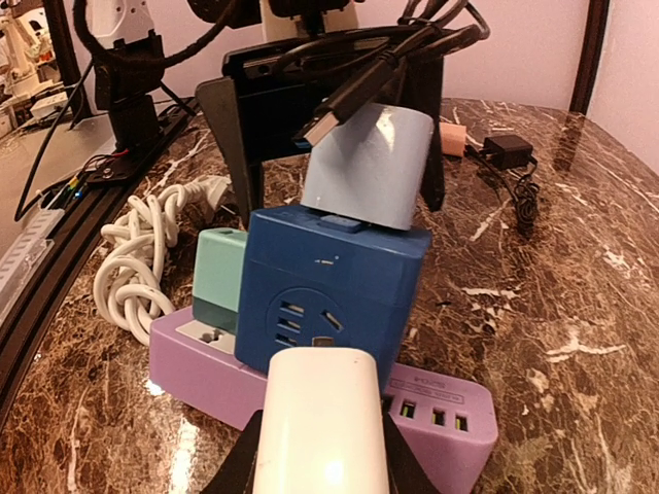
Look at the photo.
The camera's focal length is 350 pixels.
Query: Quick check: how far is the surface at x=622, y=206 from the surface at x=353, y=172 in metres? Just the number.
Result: 0.368
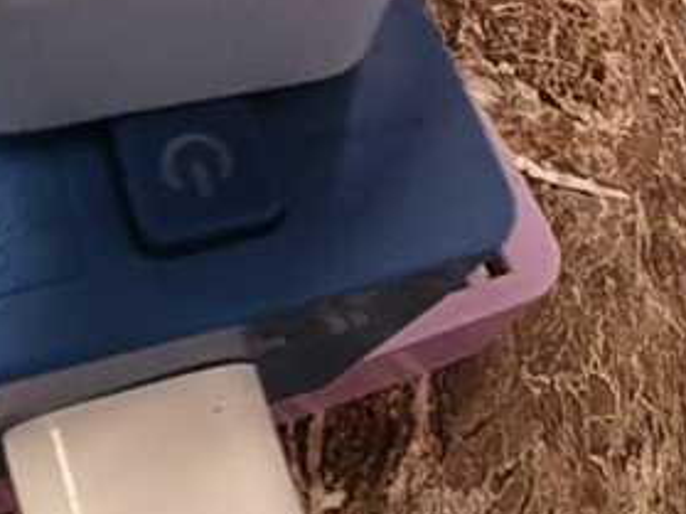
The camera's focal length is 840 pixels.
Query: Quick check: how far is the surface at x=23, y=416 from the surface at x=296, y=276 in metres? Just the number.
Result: 0.026
